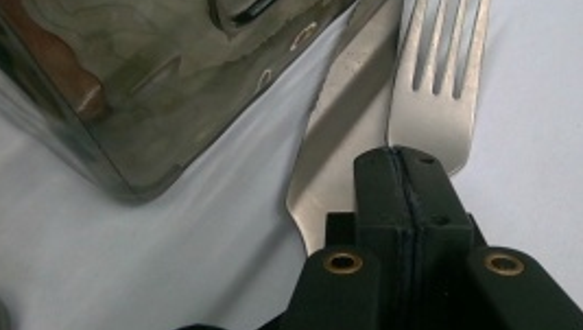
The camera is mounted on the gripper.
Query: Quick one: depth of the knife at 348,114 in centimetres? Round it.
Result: approx. 13 cm
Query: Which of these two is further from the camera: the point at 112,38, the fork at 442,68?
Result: the fork at 442,68
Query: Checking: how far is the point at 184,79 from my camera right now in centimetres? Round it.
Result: approx. 10 cm
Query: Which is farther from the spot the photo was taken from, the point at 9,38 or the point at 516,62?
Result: the point at 516,62
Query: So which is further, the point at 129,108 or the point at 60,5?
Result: the point at 129,108
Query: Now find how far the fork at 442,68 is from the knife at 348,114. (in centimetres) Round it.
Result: approx. 3 cm
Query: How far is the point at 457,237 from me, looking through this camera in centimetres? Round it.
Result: approx. 7 cm
